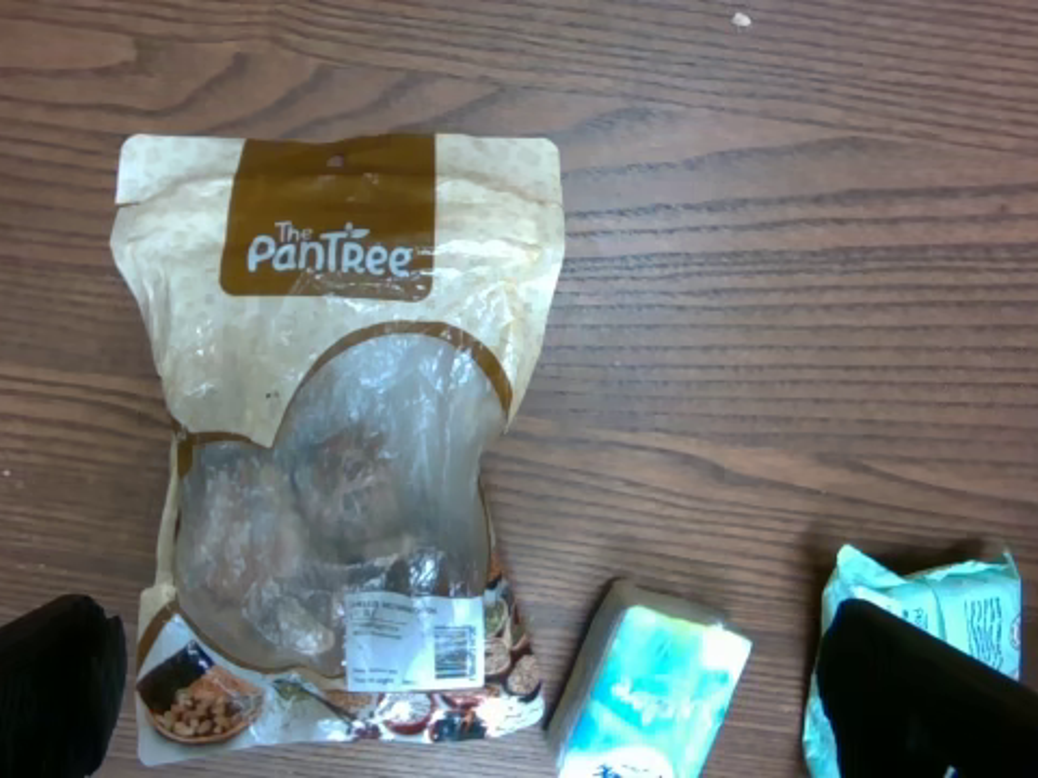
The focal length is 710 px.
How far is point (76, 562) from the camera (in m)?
0.272
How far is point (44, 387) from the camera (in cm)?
26.3
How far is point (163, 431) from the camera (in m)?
0.266
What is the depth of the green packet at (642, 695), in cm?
25.8
